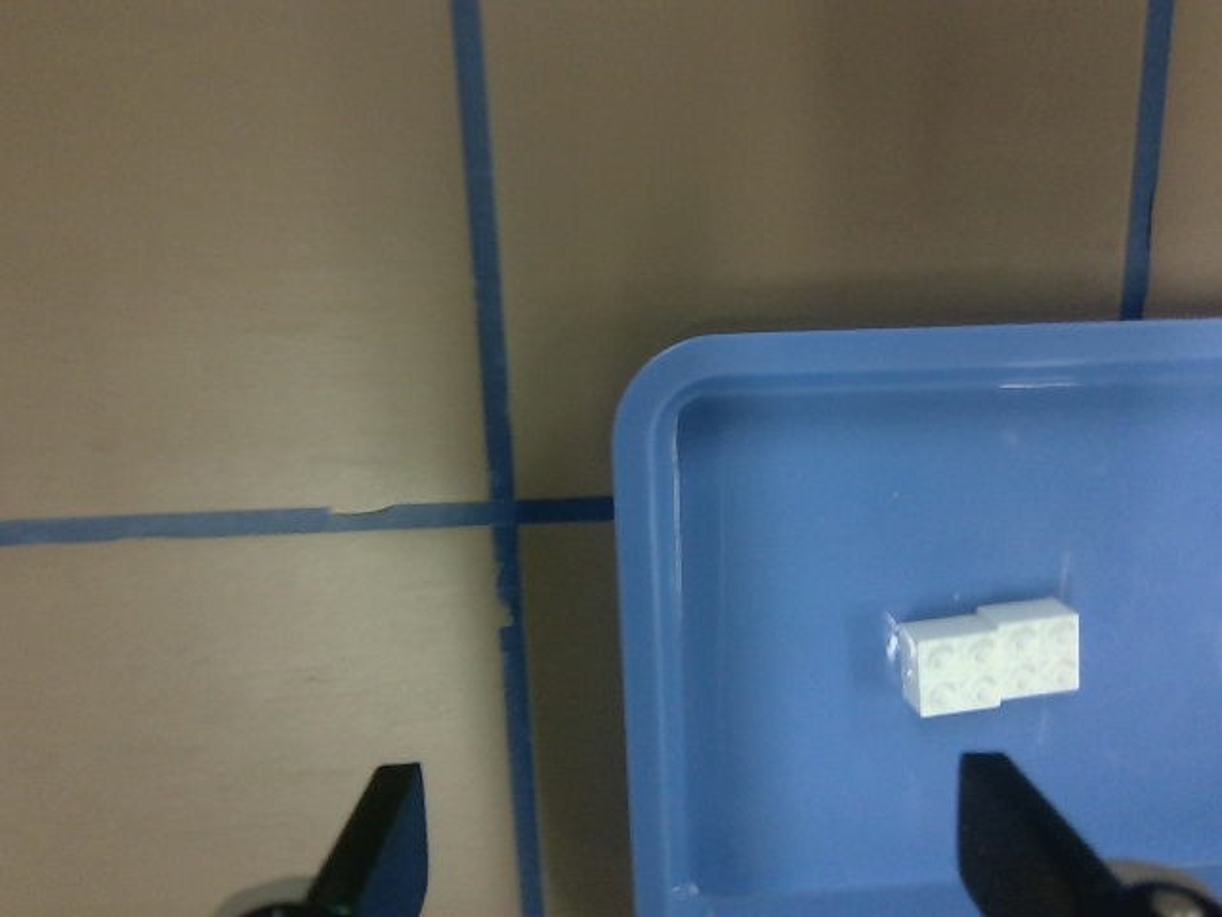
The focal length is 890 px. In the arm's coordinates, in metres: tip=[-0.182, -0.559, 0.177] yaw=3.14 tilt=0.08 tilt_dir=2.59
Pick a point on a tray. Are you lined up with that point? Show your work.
Tray: at (825, 486)
Going straight down, the gripper lands at: (623, 558)
Gap right in the picture ≈ 0.080 m
Gap up in the picture ≈ 0.018 m
Picture right, in the arm's axes = (cos(yaw), sin(yaw)) = (cos(3.14), sin(3.14)) = (-1.000, 0.002)
Picture up, in the arm's axes = (-sin(yaw), cos(yaw)) = (-0.002, -1.000)
Move = gap right · picture right + gap up · picture up = 0.080 · (-1.000, 0.002) + 0.018 · (-0.002, -1.000) = (-0.080, -0.018) m
Target = tip + move = (-0.182, -0.559) + (-0.080, -0.018) = (-0.262, -0.577) m
Length of the move = √((-0.080)² + (-0.018)²) = 0.082 m
Lined up (within 0.02 m)? 0.082 ≥ 0.02, so no
